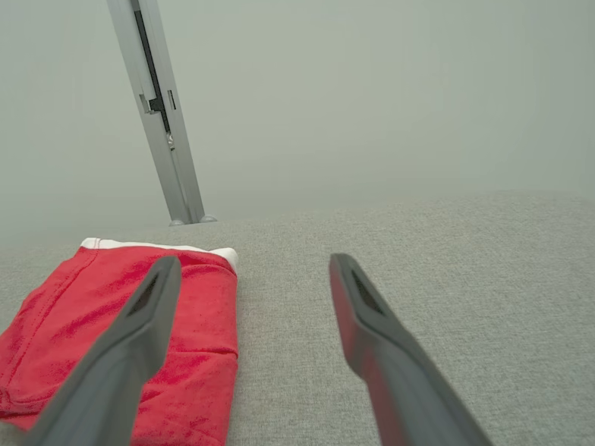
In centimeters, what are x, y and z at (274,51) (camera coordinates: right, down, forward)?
(-4.1, -29.5, 65.8)

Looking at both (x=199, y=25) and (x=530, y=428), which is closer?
(x=530, y=428)

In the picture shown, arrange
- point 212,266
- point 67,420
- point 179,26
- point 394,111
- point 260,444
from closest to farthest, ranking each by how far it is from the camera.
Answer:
1. point 67,420
2. point 260,444
3. point 212,266
4. point 179,26
5. point 394,111

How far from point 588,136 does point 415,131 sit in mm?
324

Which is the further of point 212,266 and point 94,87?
point 94,87

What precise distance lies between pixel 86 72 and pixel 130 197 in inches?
9.92

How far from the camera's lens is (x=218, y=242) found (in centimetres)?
41.8

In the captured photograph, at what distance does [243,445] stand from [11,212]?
0.827 metres

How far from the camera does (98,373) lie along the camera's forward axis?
2.52 inches

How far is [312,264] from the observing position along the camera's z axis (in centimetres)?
35.7

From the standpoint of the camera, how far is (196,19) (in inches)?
24.60

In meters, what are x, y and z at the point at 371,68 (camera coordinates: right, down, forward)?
(0.126, -0.267, 0.685)

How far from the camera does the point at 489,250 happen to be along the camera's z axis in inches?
14.32

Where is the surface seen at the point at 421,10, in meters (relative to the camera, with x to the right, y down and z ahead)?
(0.200, -0.346, 0.653)

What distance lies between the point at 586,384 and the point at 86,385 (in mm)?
278

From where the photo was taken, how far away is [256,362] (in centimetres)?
25.4

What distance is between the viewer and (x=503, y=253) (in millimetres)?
358

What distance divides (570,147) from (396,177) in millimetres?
322

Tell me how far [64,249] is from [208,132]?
0.368 meters

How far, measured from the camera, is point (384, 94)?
0.706 metres

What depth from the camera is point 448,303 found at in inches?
11.82

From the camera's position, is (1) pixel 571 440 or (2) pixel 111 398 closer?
(2) pixel 111 398

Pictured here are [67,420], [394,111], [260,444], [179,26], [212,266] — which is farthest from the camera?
[394,111]
